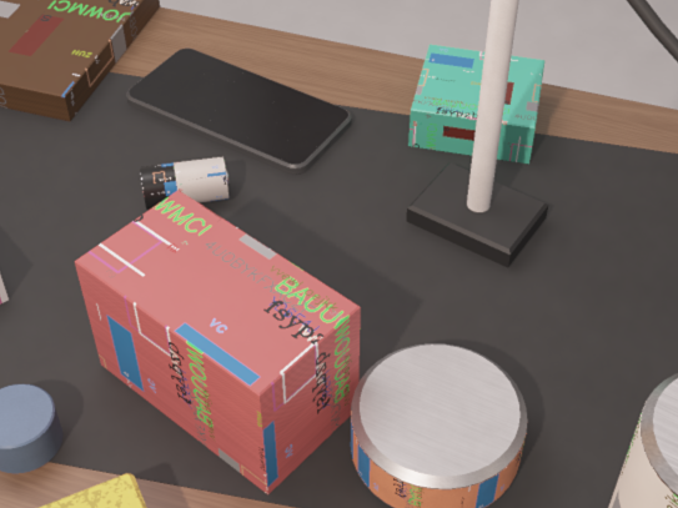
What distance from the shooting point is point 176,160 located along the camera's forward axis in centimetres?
68.5

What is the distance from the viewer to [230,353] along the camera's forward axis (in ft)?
1.548

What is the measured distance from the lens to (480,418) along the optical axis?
502 millimetres

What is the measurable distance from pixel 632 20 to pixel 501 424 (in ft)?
6.472

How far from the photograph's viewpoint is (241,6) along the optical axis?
7.614ft

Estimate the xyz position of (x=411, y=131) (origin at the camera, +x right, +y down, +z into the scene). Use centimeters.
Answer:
(4.7, -7.9, 68.6)

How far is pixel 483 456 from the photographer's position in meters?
0.488

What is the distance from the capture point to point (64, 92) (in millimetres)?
698

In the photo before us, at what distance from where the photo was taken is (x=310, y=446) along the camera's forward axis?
20.65 inches

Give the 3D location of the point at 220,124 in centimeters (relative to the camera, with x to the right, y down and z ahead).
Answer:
(-7.7, -8.5, 69.8)

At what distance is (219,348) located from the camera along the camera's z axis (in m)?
0.474

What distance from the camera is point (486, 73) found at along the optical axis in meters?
0.561

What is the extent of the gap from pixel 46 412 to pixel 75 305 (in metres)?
0.093

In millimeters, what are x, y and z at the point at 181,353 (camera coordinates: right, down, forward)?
(-72, 46, 488)
